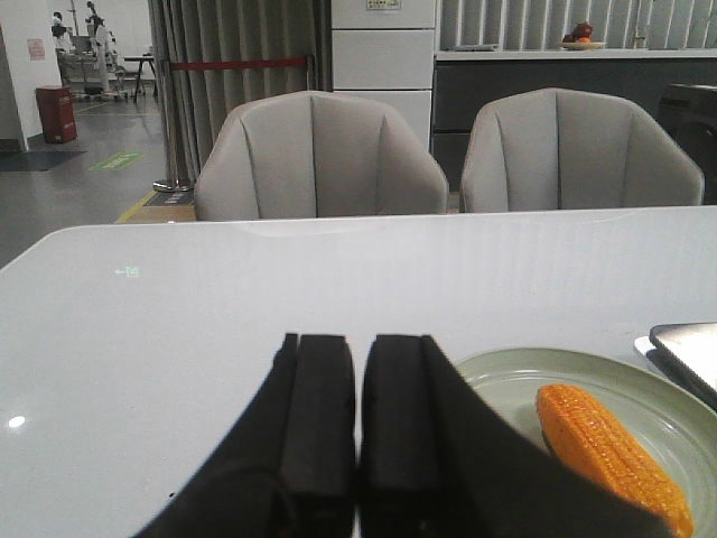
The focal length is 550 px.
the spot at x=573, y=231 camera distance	80.6 centimeters.
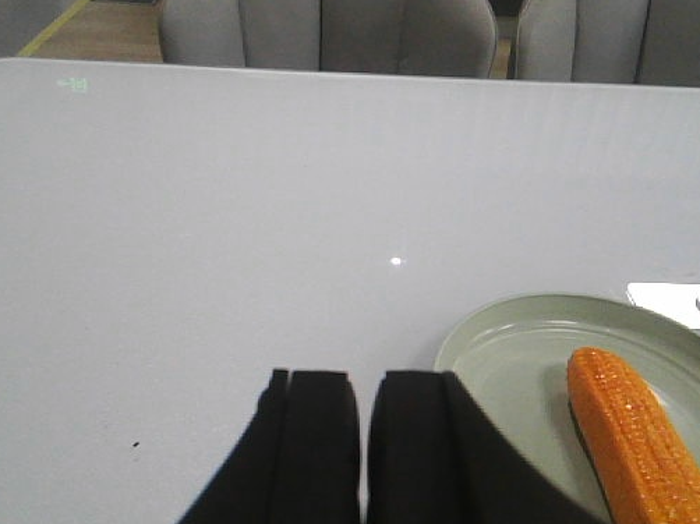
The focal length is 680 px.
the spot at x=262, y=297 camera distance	48.5 centimeters.
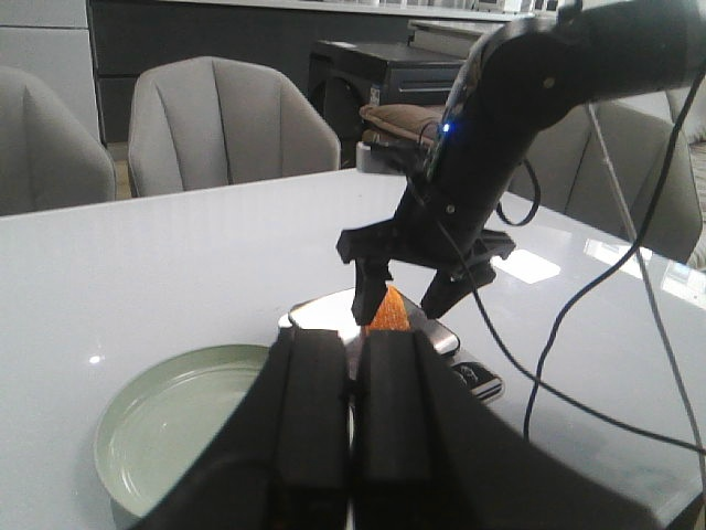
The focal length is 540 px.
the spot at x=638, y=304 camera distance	72.0 centimeters.
